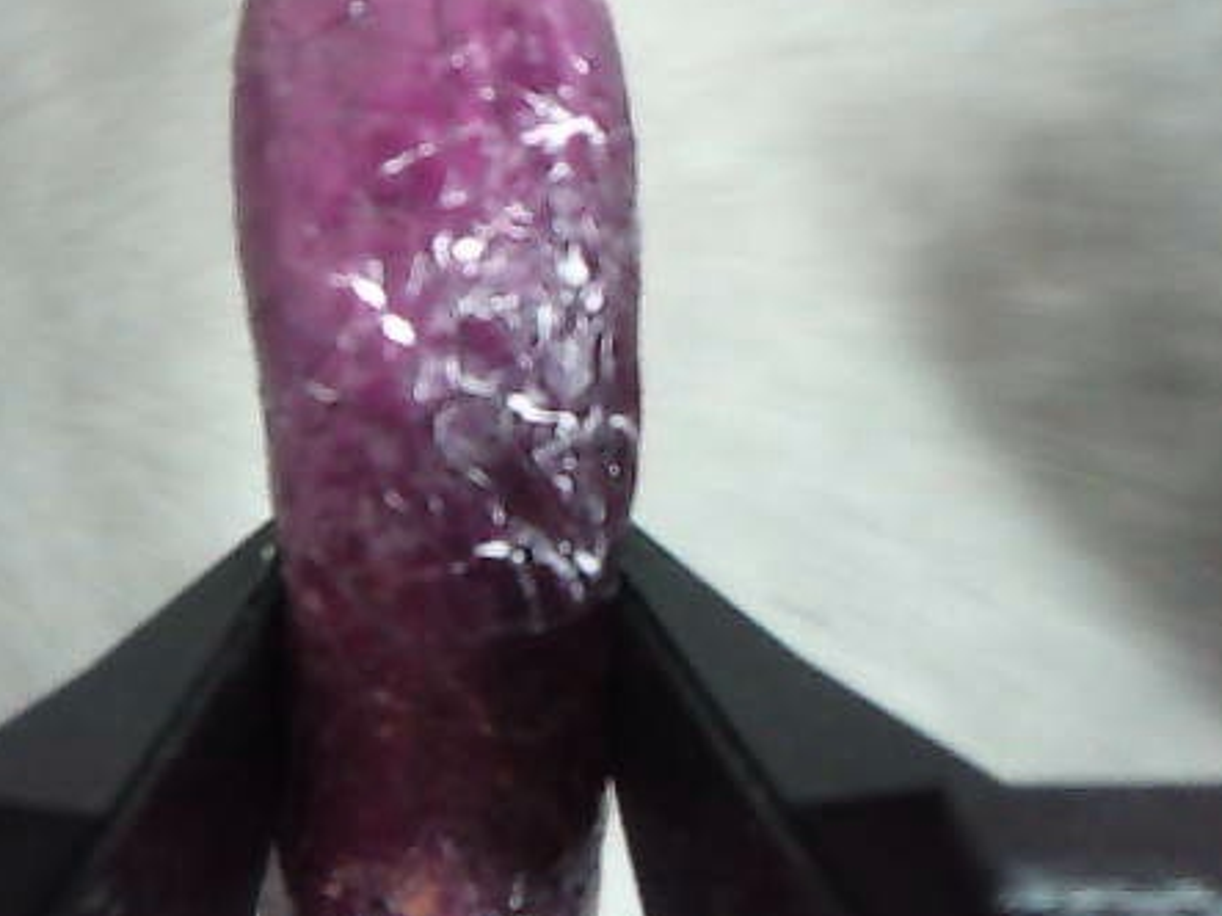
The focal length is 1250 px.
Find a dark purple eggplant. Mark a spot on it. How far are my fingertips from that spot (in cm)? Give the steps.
Where the fingertips would meet: pixel (445, 550), depth ~ 13.3 cm
Dark purple eggplant: pixel (428, 299), depth ~ 9.2 cm
Ahead = object depth - fingertip depth = 9.2 - 13.3 = -4.1 cm
Right of the fingertips ~ -0.1 cm
Down from the fingertips ~ -2.7 cm
Straight-line distance = sqrt(ahead**2 + right**2 + down**2) = sqrt((-4.1)**2 + (-0.1)**2 + (-2.7)**2) = 4.9 cm
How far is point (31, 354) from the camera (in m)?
0.255
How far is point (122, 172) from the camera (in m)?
0.264
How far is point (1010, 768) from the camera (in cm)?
29.0
